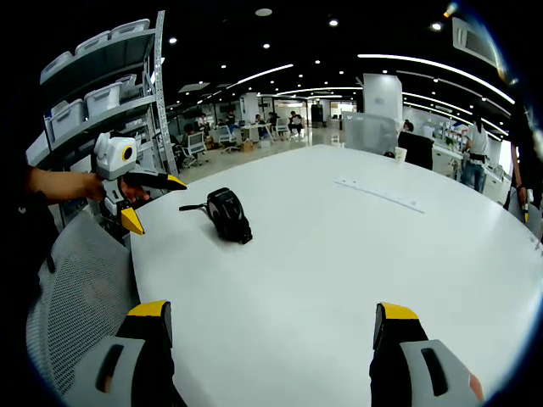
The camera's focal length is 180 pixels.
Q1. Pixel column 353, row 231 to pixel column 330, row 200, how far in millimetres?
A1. 130

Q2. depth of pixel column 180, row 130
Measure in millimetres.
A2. 4805

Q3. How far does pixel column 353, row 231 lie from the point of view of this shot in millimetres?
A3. 322

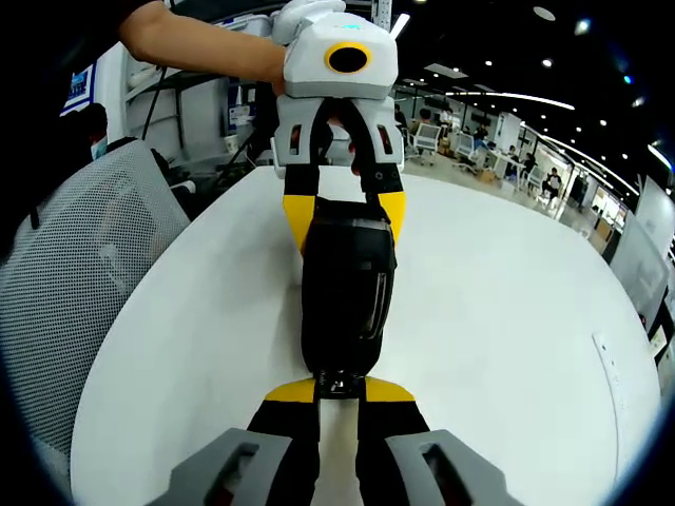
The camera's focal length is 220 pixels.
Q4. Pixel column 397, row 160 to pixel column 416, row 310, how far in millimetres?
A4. 122

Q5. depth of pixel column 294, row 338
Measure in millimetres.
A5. 153

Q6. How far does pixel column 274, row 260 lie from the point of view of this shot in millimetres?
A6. 218

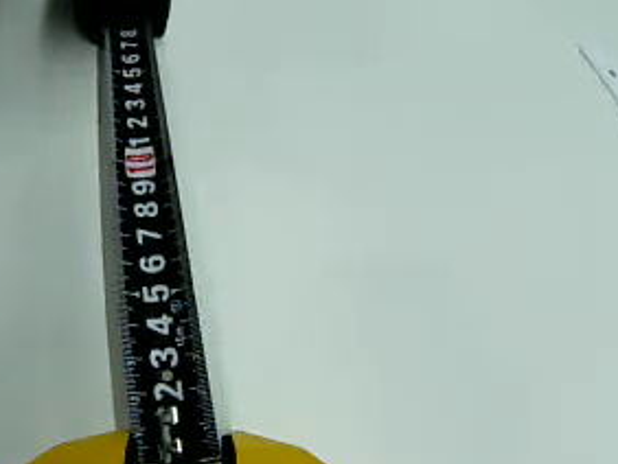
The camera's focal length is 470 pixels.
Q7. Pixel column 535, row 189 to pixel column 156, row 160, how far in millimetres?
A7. 187

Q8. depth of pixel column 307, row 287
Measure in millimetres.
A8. 165

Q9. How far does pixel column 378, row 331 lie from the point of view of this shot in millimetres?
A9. 164

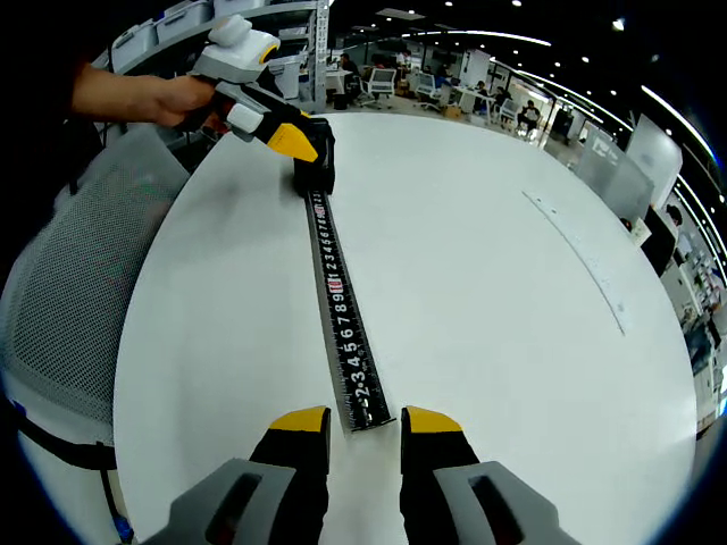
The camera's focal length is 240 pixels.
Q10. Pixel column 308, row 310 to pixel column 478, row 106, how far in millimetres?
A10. 5421

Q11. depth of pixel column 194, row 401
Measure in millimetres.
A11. 124

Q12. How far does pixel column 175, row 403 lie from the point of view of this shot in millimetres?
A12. 119

